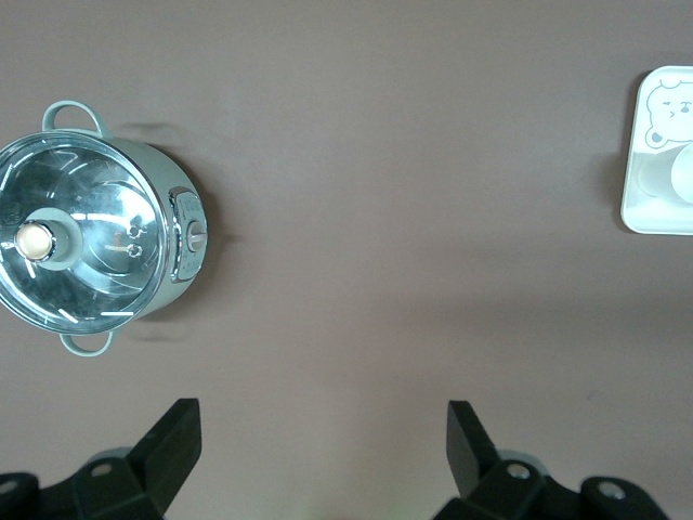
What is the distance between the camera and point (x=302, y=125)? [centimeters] ~59.1 cm.
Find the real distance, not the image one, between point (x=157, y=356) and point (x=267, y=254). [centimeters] ~24.5 cm.
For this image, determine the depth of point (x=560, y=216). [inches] ~23.4 in.
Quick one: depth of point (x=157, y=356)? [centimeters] ~65.8 cm.
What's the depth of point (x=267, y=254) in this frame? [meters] ~0.623 m.
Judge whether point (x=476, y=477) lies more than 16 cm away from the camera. No.
